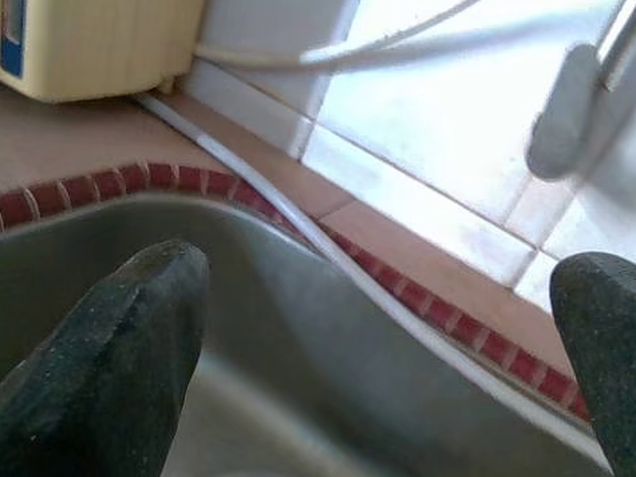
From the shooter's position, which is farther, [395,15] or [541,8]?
[395,15]

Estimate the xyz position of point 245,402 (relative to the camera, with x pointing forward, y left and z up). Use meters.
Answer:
(0.389, 0.053, -0.119)

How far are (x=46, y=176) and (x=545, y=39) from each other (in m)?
0.31

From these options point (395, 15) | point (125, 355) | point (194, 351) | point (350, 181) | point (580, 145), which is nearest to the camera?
point (125, 355)

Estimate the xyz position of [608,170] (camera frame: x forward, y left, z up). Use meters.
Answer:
(0.330, -0.183, 0.043)

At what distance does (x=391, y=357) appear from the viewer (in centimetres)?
33.1

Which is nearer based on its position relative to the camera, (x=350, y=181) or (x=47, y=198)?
(x=47, y=198)

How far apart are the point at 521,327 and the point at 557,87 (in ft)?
0.51

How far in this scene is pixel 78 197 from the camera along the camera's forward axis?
11.76 inches

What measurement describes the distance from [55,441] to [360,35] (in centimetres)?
36.7

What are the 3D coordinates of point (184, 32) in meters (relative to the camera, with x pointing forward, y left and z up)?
(0.403, 0.102, 0.157)

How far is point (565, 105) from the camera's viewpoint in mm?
270

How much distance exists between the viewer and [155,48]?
0.37 meters

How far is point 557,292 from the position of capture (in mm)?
98

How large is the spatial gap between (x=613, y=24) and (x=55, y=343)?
1.095 feet

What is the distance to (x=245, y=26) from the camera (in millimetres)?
415

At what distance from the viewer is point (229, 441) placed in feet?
1.22

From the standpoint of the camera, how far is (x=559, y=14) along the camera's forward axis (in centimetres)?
31.4

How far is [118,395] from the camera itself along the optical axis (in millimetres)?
63

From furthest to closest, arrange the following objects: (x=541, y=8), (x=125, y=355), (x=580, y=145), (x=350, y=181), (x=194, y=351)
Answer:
(x=350, y=181), (x=541, y=8), (x=580, y=145), (x=194, y=351), (x=125, y=355)

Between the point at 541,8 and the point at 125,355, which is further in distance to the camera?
the point at 541,8

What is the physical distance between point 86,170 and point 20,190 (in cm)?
4.6

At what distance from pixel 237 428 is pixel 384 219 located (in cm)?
18.7
